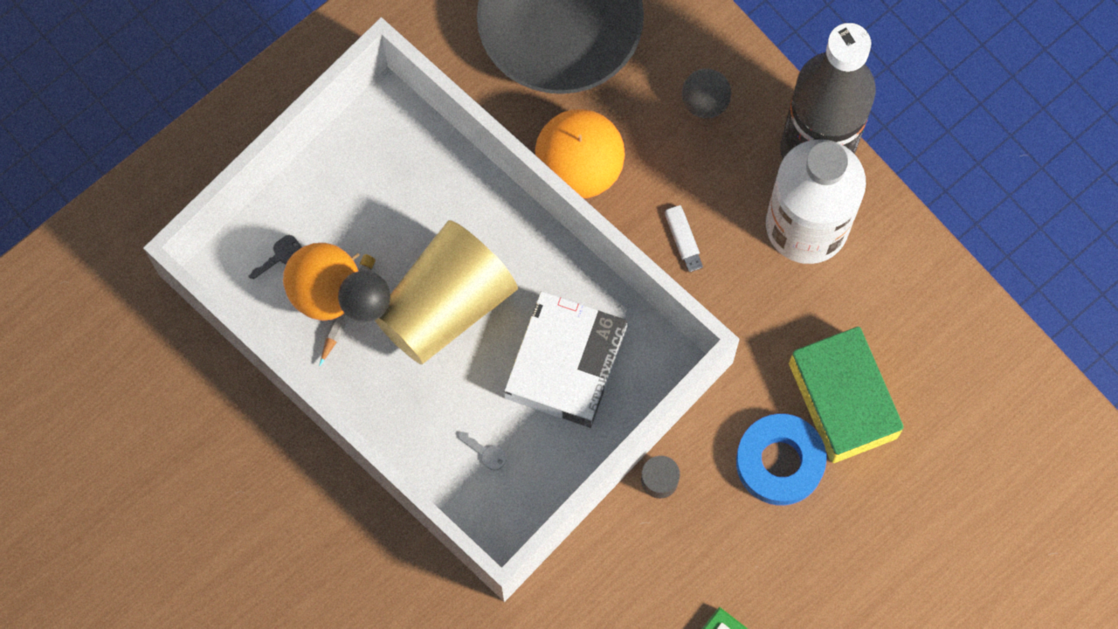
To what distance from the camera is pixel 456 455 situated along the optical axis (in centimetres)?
192.2

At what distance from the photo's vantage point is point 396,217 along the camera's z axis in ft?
6.471

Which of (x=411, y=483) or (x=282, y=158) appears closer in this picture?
(x=411, y=483)

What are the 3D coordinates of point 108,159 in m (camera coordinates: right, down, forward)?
(-0.503, -0.173, 2.760)

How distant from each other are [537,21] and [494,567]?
18.38 inches

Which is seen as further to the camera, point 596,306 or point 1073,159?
point 1073,159

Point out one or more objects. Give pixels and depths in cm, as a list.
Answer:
- bottle (832, 93): 182.0 cm
- cup (445, 293): 188.4 cm

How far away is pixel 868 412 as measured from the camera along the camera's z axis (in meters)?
1.896

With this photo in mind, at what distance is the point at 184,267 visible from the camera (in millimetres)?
1962

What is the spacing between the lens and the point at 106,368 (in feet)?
6.376

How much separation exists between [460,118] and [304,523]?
0.341 meters

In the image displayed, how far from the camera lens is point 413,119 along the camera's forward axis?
1994mm

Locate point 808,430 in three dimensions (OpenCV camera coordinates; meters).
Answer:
(0.193, 0.090, 1.910)

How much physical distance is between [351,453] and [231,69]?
0.986 metres

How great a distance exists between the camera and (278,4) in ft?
9.213

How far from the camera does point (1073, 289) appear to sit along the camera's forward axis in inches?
107.08

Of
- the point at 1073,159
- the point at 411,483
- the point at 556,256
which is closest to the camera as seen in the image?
the point at 411,483

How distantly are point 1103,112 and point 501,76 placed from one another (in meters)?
1.011
